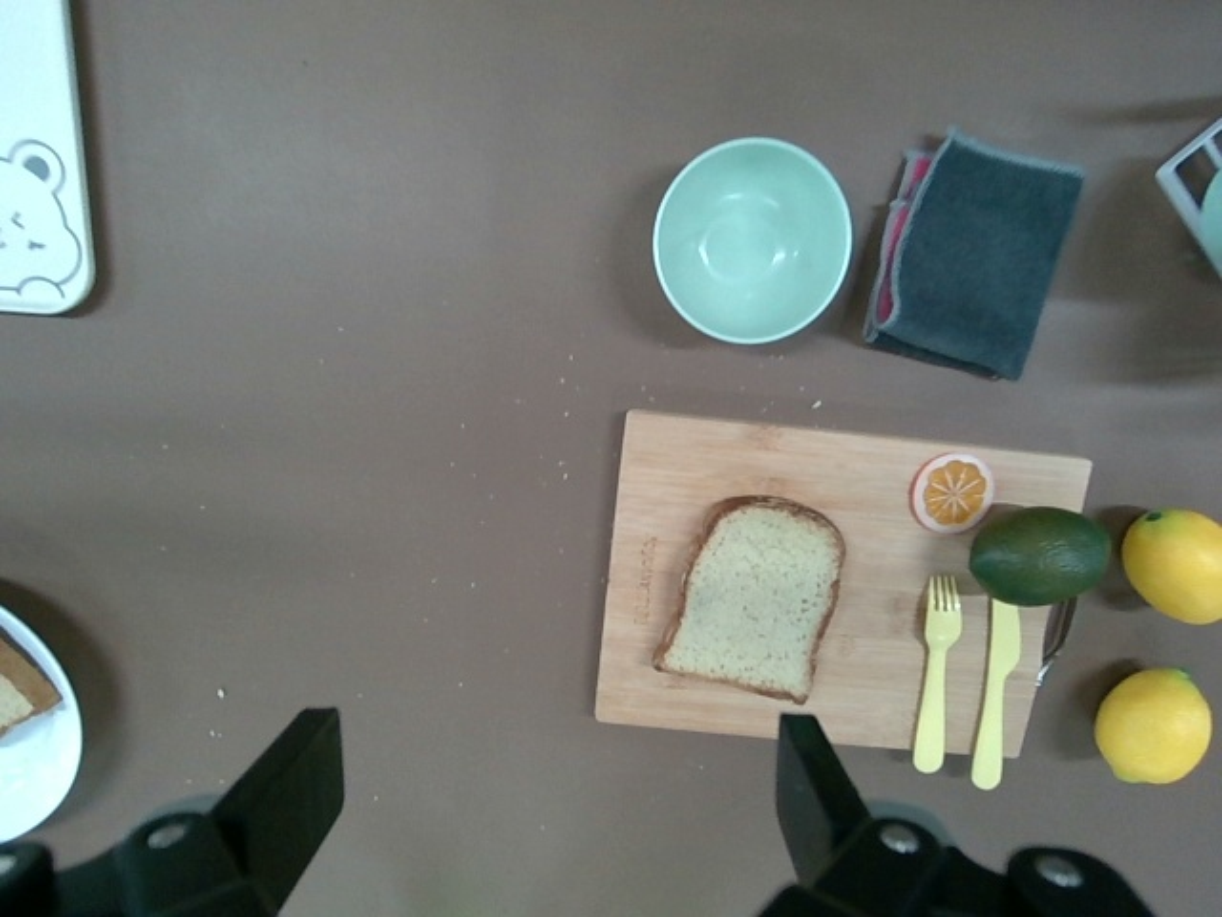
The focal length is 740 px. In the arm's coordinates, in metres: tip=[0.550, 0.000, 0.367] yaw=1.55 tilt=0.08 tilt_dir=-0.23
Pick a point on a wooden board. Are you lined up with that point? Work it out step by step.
Wooden board: at (680, 463)
Spot straight below the gripper: (603, 445)
Gap right in the picture ≈ 0.053 m
Gap up in the picture ≈ -0.010 m
Picture right, in the arm's axes = (cos(yaw), sin(yaw)) = (cos(1.55), sin(1.55)) = (0.021, 1.000)
Picture up, in the arm's axes = (-sin(yaw), cos(yaw)) = (-1.000, 0.021)
Move = gap right × picture right + gap up × picture up = 0.053 × (0.021, 1.000) + (-0.010) × (-1.000, 0.021) = (0.011, 0.053) m
New position = tip + move = (0.550, 0.000) + (0.011, 0.053) = (0.561, 0.053) m
Length of the move = √(0.011² + 0.053²) = 0.054 m
Lined up (within 0.02 m)? 0.054 ≥ 0.02, so no
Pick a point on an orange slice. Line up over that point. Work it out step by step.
Orange slice: at (951, 486)
Spot straight below the gripper: (603, 445)
Gap right in the picture ≈ 0.242 m
Gap up in the picture ≈ -0.028 m
Picture right, in the arm's axes = (cos(yaw), sin(yaw)) = (cos(1.55), sin(1.55)) = (0.021, 1.000)
Picture up, in the arm's axes = (-sin(yaw), cos(yaw)) = (-1.000, 0.021)
Move = gap right × picture right + gap up × picture up = 0.242 × (0.021, 1.000) + (-0.028) × (-1.000, 0.021) = (0.033, 0.241) m
New position = tip + move = (0.550, 0.000) + (0.033, 0.241) = (0.583, 0.241) m
Length of the move = √(0.033² + 0.241²) = 0.243 m
Already lined up (within 0.02 m)? 0.243 ≥ 0.02, so no
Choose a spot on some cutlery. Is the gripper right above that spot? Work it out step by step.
Cutlery: at (944, 616)
Spot straight below the gripper: (603, 445)
Gap right in the picture ≈ 0.242 m
Gap up in the picture ≈ -0.122 m
Picture right, in the arm's axes = (cos(yaw), sin(yaw)) = (cos(1.55), sin(1.55)) = (0.021, 1.000)
Picture up, in the arm's axes = (-sin(yaw), cos(yaw)) = (-1.000, 0.021)
Move = gap right × picture right + gap up × picture up = 0.242 × (0.021, 1.000) + (-0.122) × (-1.000, 0.021) = (0.127, 0.239) m
New position = tip + move = (0.550, 0.000) + (0.127, 0.239) = (0.677, 0.239) m
Length of the move = √(0.127² + 0.239²) = 0.271 m
Lined up (within 0.02 m)? 0.271 ≥ 0.02, so no
